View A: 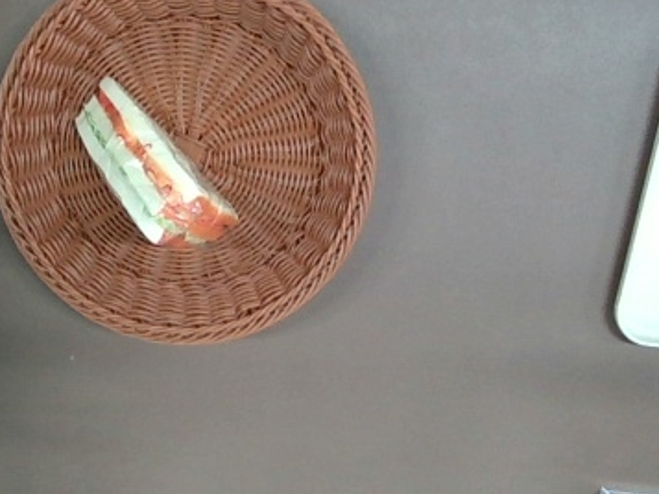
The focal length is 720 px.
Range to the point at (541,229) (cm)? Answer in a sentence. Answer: The photo places the point at (541,229) at a depth of 63.8cm.
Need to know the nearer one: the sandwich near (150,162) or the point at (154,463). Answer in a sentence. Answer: Of the two, the sandwich near (150,162) and the point at (154,463), the one nearest the camera is the sandwich near (150,162).
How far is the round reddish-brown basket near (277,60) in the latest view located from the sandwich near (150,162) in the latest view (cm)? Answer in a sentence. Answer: Taking depth into account, the round reddish-brown basket near (277,60) in the latest view and the sandwich near (150,162) in the latest view are 14.6cm apart.
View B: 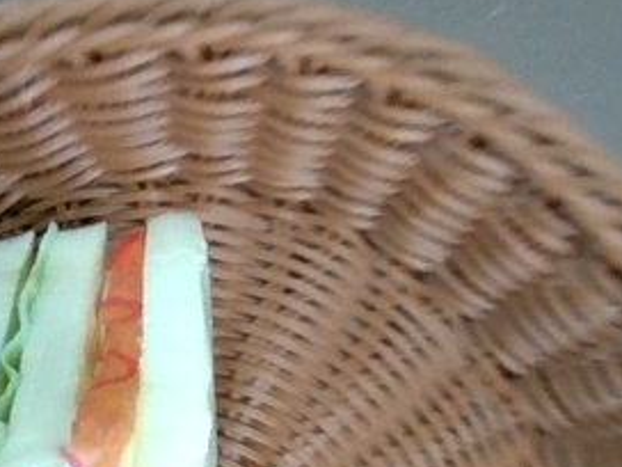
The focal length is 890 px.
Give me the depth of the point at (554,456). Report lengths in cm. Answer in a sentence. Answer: Looking through the camera, the point at (554,456) is about 24.1cm away.
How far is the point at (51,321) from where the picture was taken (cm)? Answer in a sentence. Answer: The photo places the point at (51,321) at a depth of 15.6cm.
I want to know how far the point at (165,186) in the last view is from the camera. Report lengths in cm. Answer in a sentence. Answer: The distance from the camera to the point at (165,186) in the last view is 22.8cm.
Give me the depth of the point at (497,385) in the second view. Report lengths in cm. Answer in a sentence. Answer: Along the camera's viewing axis, the point at (497,385) in the second view is 24.1cm out.
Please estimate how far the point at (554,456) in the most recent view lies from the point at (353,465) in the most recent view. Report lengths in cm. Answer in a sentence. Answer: The estimated distance from the point at (353,465) in the most recent view to the point at (554,456) in the most recent view is 5.3cm.
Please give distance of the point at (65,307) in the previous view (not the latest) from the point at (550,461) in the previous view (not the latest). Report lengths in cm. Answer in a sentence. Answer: The direct distance between the point at (65,307) in the previous view (not the latest) and the point at (550,461) in the previous view (not the latest) works out to 46.5cm.
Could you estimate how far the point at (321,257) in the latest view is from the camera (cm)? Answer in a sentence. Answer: The estimated depth of the point at (321,257) in the latest view from the camera is 23.4cm.
